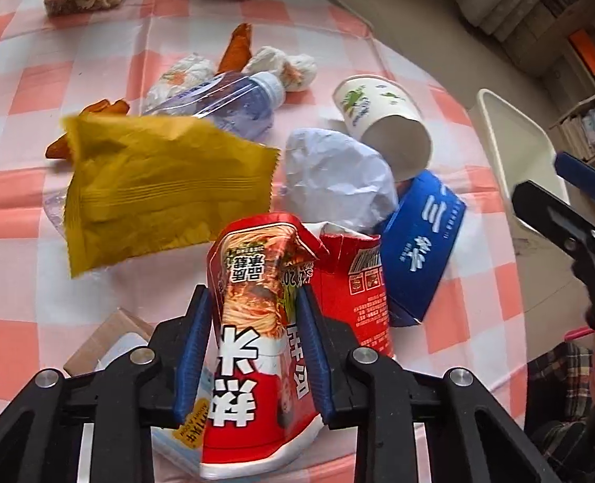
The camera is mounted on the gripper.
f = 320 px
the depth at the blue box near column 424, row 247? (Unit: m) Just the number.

0.208

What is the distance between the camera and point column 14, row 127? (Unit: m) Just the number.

0.173

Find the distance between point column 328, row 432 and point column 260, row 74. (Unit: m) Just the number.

0.256

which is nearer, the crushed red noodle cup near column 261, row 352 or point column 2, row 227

crushed red noodle cup near column 261, row 352

